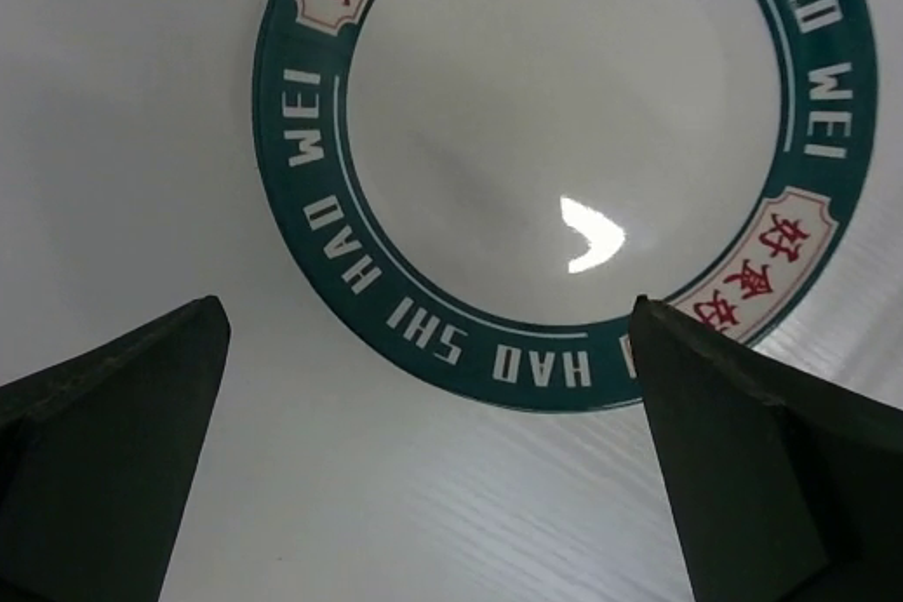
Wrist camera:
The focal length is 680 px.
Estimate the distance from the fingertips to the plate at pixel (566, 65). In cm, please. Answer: The plate at pixel (566, 65) is 9.7 cm away.
